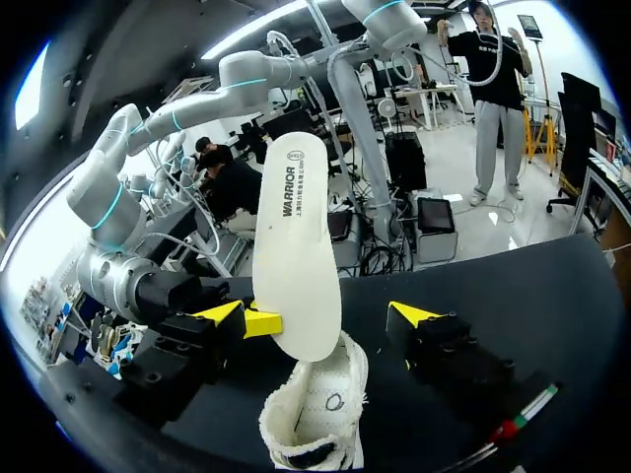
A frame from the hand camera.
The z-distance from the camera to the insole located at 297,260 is 194 mm.
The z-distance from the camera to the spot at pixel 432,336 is 62 mm.
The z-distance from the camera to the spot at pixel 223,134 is 5083 mm.
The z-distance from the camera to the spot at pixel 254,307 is 200 mm.
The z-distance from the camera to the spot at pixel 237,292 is 429 mm.
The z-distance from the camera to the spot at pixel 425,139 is 2788 mm.
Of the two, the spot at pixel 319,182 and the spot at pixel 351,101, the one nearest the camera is the spot at pixel 319,182.
